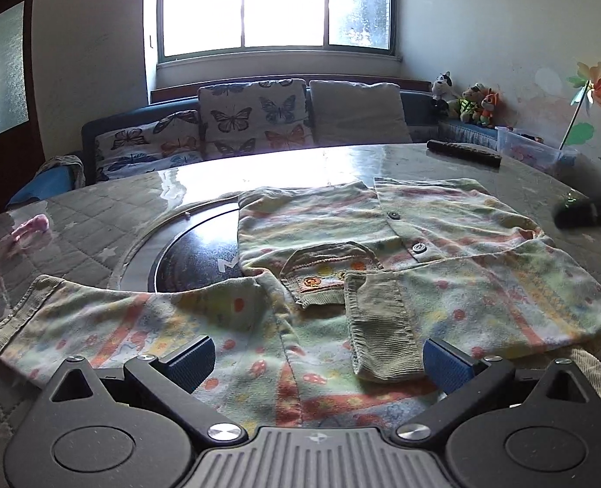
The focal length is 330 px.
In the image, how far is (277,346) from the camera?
7.46 inches

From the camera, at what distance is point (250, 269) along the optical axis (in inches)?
10.07

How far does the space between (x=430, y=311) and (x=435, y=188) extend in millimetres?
262

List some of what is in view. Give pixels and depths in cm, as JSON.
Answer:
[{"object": "pocket", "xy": [331, 272], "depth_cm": 26.3}, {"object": "quilted desk", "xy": [99, 221], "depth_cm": 37.7}]

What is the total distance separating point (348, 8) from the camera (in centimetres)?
235.1

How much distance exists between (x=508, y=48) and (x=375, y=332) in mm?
2196

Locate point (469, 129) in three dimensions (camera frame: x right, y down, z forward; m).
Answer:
(1.054, -0.746, 1.765)

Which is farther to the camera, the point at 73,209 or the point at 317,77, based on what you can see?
the point at 317,77

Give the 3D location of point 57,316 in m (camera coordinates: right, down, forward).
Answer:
(-0.205, 0.057, 0.210)

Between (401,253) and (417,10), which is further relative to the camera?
(417,10)

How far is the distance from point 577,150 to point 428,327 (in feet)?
5.862

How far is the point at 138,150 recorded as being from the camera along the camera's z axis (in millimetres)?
1536

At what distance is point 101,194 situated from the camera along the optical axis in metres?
0.465

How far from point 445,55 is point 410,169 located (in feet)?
7.321

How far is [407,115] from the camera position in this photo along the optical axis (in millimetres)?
1981

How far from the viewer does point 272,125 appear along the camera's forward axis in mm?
1711

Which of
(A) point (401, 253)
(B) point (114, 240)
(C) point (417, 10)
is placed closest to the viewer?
(A) point (401, 253)

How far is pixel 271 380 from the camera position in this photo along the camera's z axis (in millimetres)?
161
